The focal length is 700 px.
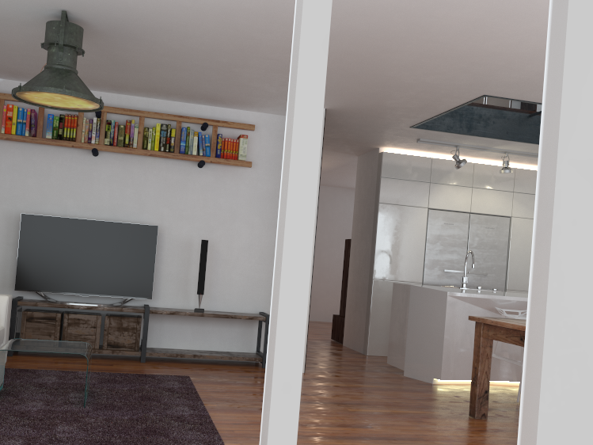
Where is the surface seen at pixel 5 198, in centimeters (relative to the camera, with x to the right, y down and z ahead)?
(-270, -22, 650)

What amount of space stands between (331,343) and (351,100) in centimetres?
405

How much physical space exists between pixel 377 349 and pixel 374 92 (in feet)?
11.6

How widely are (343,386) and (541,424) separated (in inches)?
152

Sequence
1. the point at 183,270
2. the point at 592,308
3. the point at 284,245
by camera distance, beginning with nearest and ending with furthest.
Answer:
the point at 284,245 < the point at 592,308 < the point at 183,270

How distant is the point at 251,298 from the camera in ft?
23.0

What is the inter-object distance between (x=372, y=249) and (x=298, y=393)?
21.4 feet

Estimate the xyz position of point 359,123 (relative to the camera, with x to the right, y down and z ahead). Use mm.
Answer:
(651, -1012, 7280)

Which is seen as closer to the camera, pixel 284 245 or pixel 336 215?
pixel 284 245

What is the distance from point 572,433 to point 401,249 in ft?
20.6

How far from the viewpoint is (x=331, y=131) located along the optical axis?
7778 millimetres

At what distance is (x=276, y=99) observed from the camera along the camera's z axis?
21.3ft

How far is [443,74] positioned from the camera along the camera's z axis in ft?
17.4

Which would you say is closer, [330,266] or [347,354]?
[347,354]

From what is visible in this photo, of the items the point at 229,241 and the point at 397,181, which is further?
the point at 397,181

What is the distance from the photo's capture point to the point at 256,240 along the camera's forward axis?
705 cm

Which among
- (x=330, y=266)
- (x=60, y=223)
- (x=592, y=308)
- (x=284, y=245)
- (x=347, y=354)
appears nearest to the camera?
(x=284, y=245)

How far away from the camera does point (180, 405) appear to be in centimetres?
457

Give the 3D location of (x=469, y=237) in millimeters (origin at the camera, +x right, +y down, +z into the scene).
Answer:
(2139, 193, 8692)

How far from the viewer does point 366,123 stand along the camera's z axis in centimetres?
721

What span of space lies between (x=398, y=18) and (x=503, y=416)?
301 centimetres

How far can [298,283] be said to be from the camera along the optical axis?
202 centimetres

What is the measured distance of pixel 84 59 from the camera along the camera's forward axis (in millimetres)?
5655
